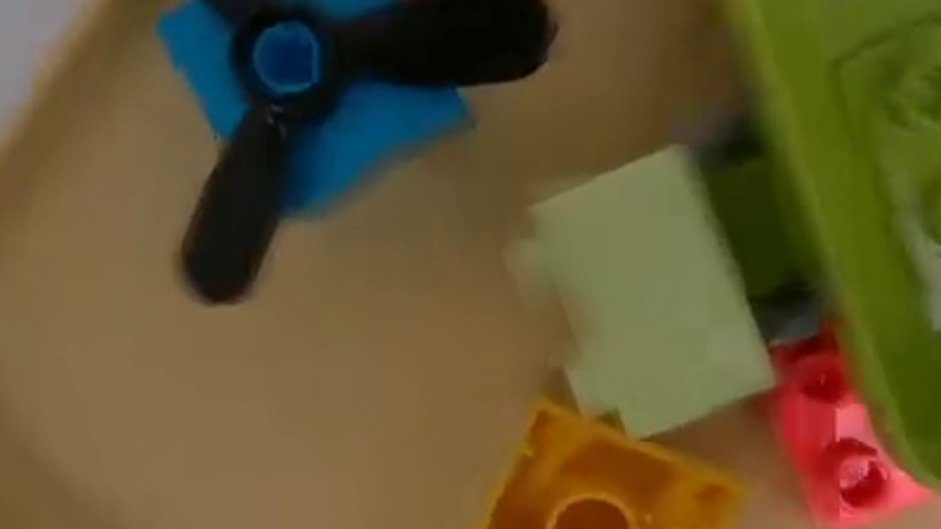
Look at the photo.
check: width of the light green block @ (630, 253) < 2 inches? Yes
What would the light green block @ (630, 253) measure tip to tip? Probably 1.3 inches.
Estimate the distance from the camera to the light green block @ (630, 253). Its depth is about 4.6 inches.
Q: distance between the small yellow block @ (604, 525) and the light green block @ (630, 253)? About 1.6 inches.
